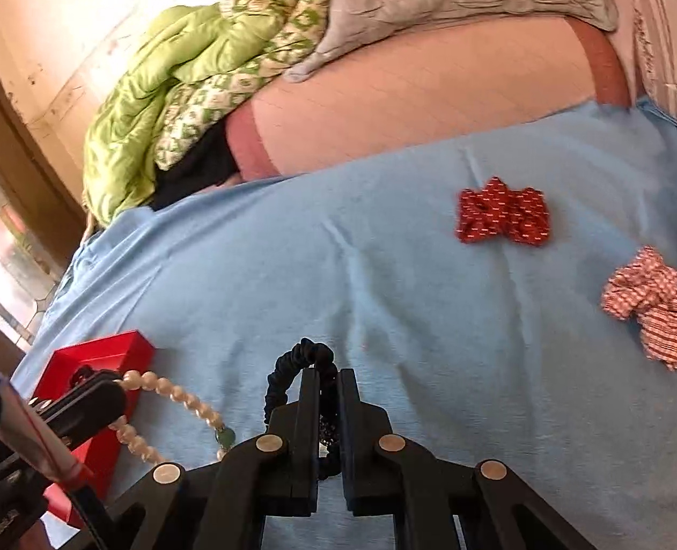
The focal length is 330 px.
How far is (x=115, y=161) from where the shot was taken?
614 millimetres

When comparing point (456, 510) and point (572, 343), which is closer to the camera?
point (456, 510)

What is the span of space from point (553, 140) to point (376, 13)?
0.339m

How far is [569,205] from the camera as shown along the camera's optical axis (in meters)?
0.272

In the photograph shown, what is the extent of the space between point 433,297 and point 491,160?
0.243 metres

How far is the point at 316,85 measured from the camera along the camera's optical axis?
1.686 feet

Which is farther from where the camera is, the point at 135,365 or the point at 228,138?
the point at 228,138

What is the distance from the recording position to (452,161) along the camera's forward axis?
0.415 m

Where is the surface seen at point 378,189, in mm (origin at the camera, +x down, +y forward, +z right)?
(-113, 424, 53)

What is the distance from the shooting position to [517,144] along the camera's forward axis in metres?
0.393

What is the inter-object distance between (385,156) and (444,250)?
263 mm

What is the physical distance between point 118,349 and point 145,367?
0.070 meters

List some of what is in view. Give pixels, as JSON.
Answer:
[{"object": "dark braided bracelet", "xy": [299, 357]}]

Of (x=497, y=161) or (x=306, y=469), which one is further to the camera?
(x=497, y=161)

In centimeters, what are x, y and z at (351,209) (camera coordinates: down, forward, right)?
(-8.3, 41.0, 1.6)

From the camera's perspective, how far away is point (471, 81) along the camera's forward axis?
0.447m

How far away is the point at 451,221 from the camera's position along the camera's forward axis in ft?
1.059

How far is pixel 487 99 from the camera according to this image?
454mm
